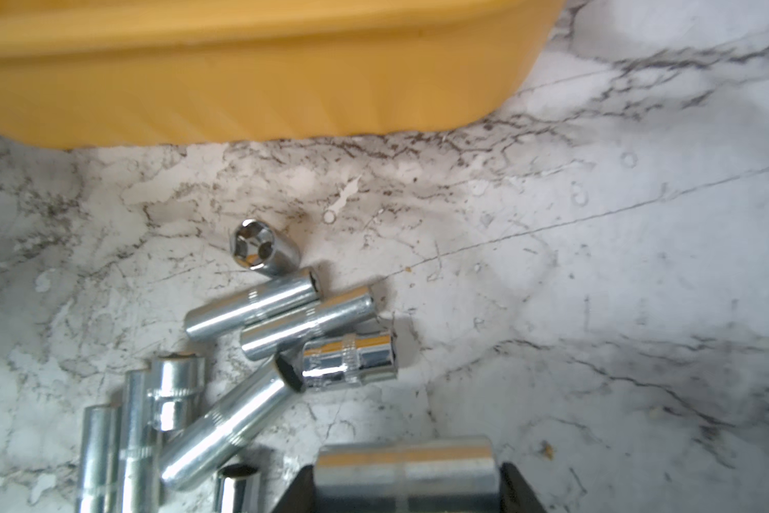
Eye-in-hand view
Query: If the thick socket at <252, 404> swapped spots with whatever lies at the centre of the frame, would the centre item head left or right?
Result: Left.
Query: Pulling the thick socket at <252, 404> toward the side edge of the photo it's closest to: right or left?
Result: Left.
